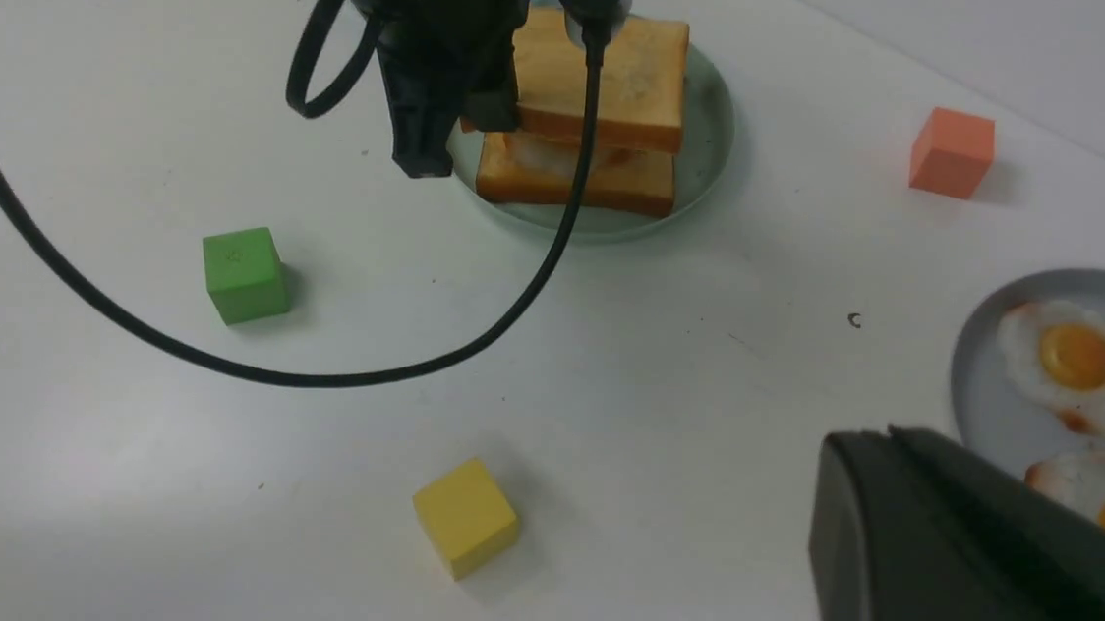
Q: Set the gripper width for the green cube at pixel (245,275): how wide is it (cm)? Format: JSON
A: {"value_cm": 3.8}
